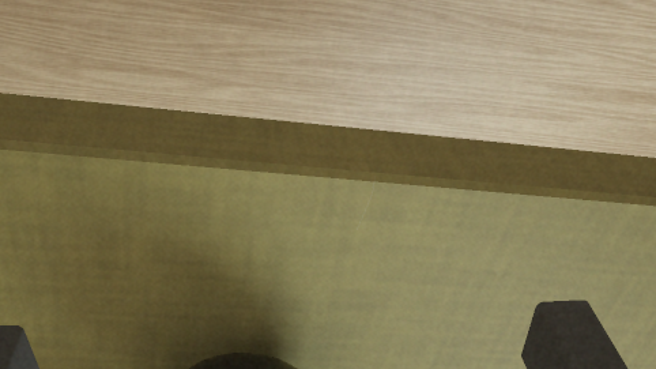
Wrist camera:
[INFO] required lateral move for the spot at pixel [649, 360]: right
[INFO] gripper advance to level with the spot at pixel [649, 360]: 9 cm
